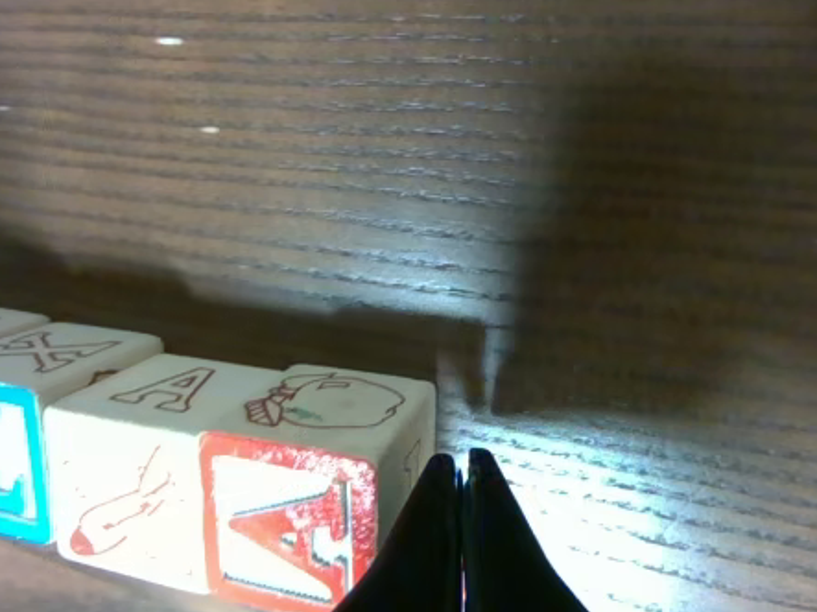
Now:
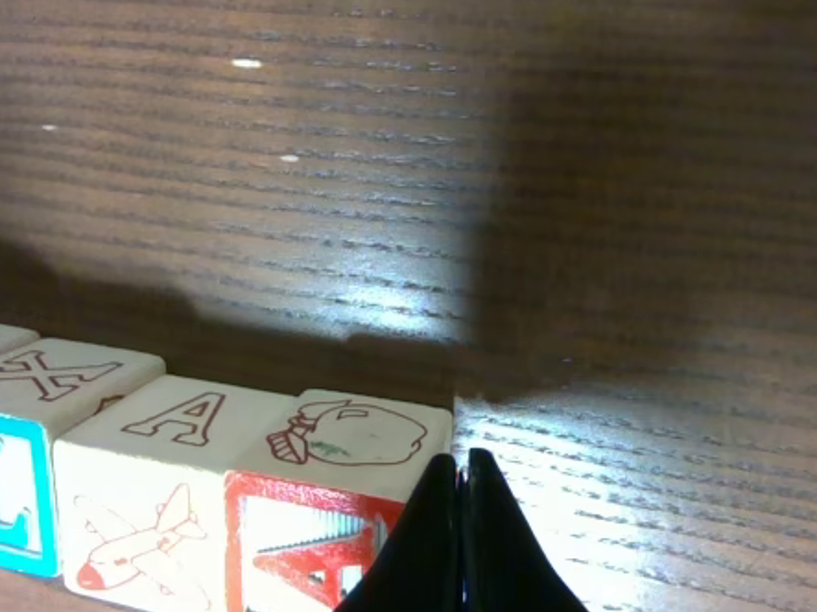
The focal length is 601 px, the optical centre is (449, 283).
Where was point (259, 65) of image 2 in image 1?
[180, 41]
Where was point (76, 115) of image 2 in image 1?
[28, 96]
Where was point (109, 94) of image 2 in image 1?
[55, 76]
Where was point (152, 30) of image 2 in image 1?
[87, 13]
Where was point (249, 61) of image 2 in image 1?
[172, 38]
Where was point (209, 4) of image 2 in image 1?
out of view
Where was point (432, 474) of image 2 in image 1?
on the gripper
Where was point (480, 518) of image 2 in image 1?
on the gripper
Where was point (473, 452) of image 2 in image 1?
on the gripper
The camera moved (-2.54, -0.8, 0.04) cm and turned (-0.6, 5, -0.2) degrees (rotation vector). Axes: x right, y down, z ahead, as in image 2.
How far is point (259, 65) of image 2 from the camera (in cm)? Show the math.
In image 1: (180, 41)
Lens distortion: small
With the camera's turn undone = (180, 41) rotated by (0.6, -5, 0.2) degrees = (114, 22)
Parallax in x = 114 - 259 = -145 px
Pixels from centre = 114 - 449 = -335 px
Depth = (focal length × move right - pixels from centre × move ahead) / parallax = (601 × (-2.54) - (-335) × 0.04) / (-145) = (-1526.54 - (-13.4)) / (-145) = -1513.14 / (-145) = 10.4 cm
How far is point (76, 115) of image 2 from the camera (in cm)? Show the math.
In image 1: (28, 96)
Lens distortion: small
With the camera's turn undone = (28, 96) rotated by (0.6, -5, 0.2) degrees = (-56, 74)
Parallax in x = -56 - 76 = -132 px
Pixels from centre = -56 - 449 = -505 px
Depth = (focal length × move right - pixels from centre × move ahead) / parallax = (601 × (-2.54) - (-505) × 0.04) / (-132) = (-1526.54 - (-20.2)) / (-132) = -1506.34 / (-132) = 11.4 cm
